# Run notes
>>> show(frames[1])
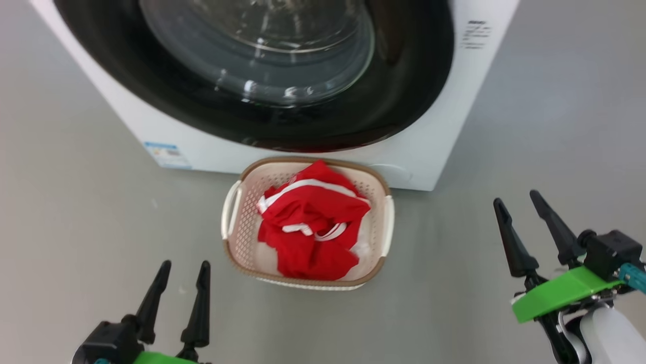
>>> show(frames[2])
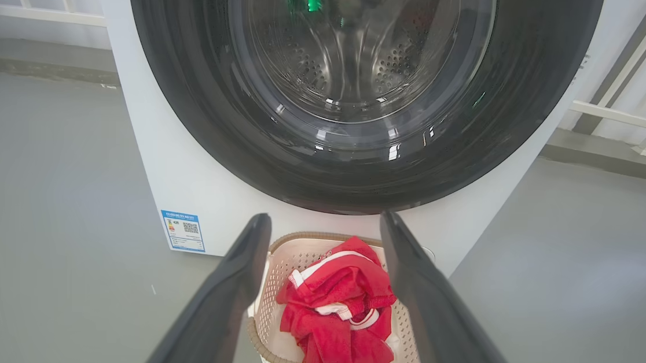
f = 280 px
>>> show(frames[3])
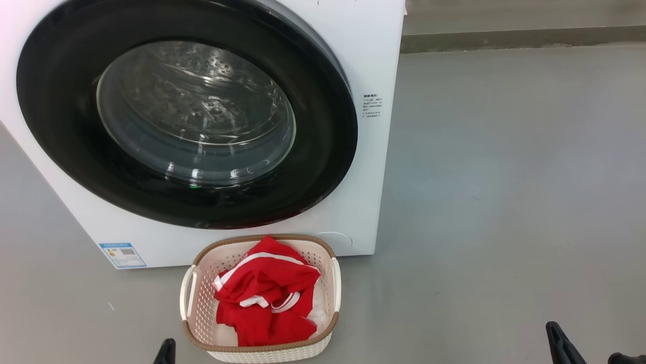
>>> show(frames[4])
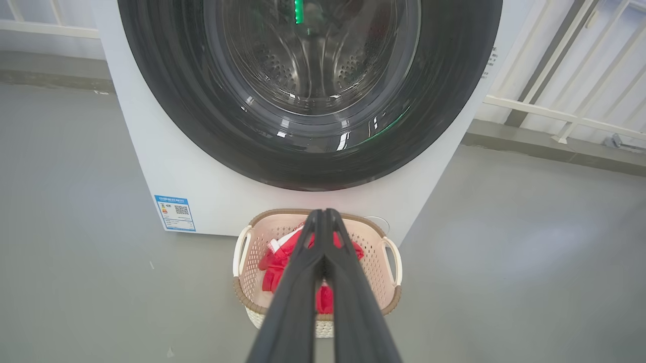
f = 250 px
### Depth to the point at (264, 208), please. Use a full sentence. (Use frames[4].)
The distance between the lens and the point at (264, 208) is 0.551 m.

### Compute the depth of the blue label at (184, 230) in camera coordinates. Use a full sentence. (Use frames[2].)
The blue label at (184, 230) has a depth from the camera of 0.552 m.

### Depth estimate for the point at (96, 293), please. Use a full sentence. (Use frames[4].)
The estimated depth of the point at (96, 293) from the camera is 0.478 m.

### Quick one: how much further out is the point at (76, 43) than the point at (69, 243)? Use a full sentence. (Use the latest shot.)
Subtracting the depth of the point at (69, 243) from that of the point at (76, 43) gives 0.597 m.

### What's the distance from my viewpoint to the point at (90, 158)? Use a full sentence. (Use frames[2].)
The distance between the lens and the point at (90, 158) is 0.826 m.

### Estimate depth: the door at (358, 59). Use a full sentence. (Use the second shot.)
In camera coordinates, the door at (358, 59) has a depth of 0.384 m.

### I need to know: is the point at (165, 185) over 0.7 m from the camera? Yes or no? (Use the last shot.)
no

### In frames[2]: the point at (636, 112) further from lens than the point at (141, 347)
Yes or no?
yes

